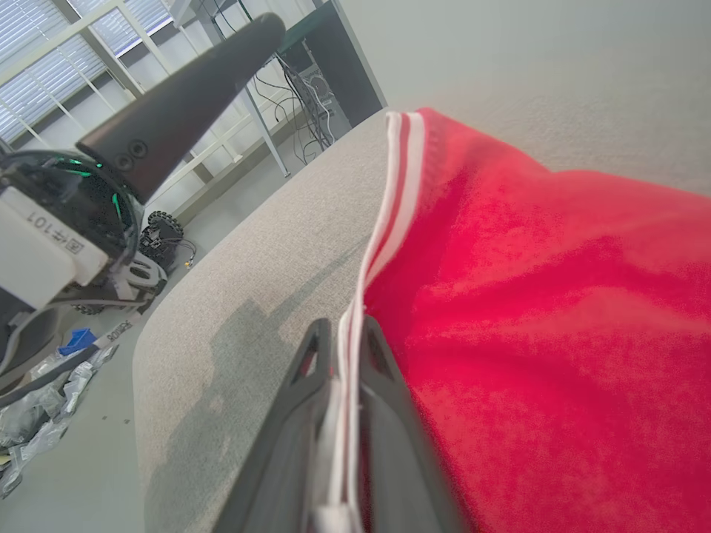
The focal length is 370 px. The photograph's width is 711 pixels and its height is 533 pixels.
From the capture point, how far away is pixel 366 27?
0.788 metres

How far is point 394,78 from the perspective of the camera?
0.837m

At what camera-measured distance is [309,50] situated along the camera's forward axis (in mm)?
1334

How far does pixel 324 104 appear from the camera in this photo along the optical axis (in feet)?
4.703

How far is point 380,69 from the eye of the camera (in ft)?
2.790

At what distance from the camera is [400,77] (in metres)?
0.824
